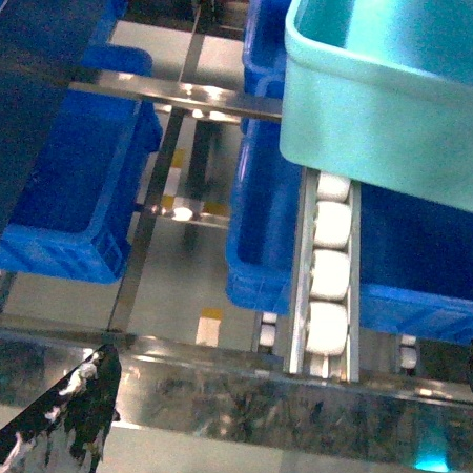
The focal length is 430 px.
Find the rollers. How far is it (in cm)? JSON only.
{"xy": [331, 273], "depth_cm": 26.5}
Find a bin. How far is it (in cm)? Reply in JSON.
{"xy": [431, 117], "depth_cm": 21.6}
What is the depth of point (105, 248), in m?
0.558
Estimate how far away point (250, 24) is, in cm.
68.4
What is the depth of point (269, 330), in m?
0.658
